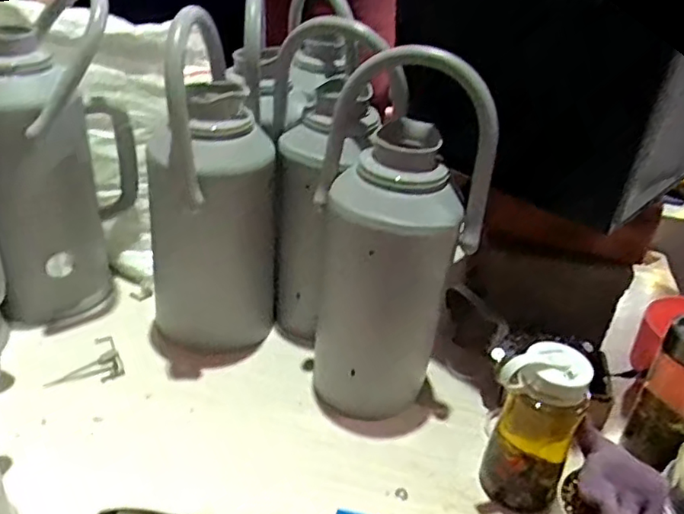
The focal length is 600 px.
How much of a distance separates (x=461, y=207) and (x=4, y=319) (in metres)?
0.646

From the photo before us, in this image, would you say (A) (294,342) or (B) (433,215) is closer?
(B) (433,215)

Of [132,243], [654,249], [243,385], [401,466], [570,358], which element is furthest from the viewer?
[654,249]

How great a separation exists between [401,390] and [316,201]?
27.5 centimetres

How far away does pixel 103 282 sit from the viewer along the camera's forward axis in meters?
0.912

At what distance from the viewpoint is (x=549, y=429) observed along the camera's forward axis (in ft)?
2.122

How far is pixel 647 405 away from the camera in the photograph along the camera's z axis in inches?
27.90

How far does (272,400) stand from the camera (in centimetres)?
77.1

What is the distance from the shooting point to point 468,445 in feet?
2.452

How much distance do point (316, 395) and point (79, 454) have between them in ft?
0.958

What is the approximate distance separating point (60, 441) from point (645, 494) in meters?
0.643

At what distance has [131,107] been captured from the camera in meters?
0.942

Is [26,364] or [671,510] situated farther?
[26,364]

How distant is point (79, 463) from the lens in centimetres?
68.7

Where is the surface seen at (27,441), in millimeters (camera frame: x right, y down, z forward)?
(-363, 212, 688)

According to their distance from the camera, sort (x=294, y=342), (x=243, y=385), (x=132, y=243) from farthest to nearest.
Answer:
(x=132, y=243) → (x=294, y=342) → (x=243, y=385)

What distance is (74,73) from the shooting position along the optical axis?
0.708 m

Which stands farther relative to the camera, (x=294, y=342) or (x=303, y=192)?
(x=294, y=342)

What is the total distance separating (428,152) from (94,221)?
1.692ft

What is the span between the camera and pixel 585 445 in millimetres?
654

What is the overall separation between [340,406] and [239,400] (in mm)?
131

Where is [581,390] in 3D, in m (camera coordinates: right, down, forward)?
(0.240, 0.133, 0.596)

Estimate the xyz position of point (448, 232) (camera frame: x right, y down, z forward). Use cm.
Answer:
(11.7, -2.7, 65.5)
